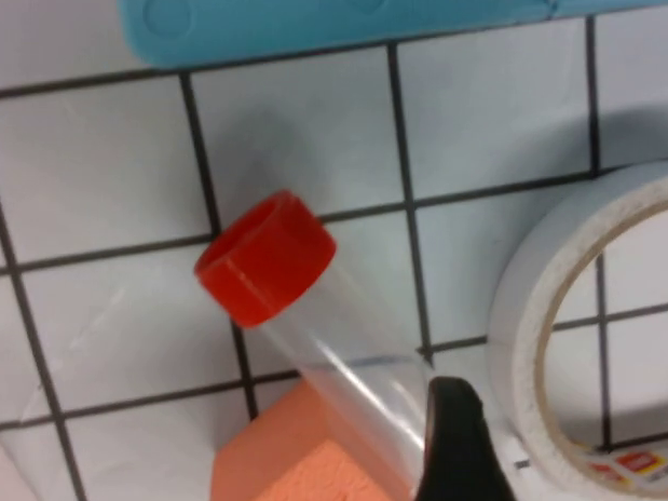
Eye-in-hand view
### What depth does the camera see the white tape roll @ (566, 340) at?
(1) 0.407 m (2) 0.275 m (3) 0.186 m
3

### Please tell me the depth of the orange cube @ (294, 469) as seen from the camera.
(1) 1.344 m (2) 0.142 m (3) 0.635 m (4) 0.300 m
2

### whether the red cap @ (266, 258) is farther from the viewer than the surface at (379, 63)
(1) Yes (2) No
2

### Give the depth of the surface at (16, 164) relative to the camera.
(1) 0.158 m (2) 0.324 m
1

